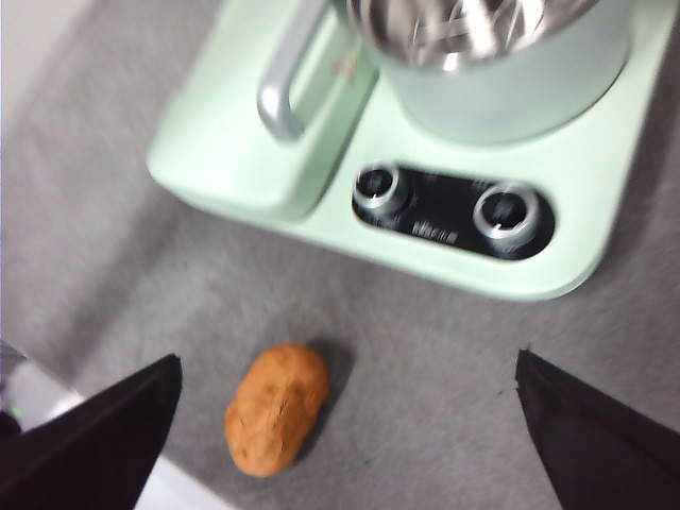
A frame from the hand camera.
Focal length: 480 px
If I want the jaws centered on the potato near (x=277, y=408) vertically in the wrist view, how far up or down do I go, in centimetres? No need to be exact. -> 14 down
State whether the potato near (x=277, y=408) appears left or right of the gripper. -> left
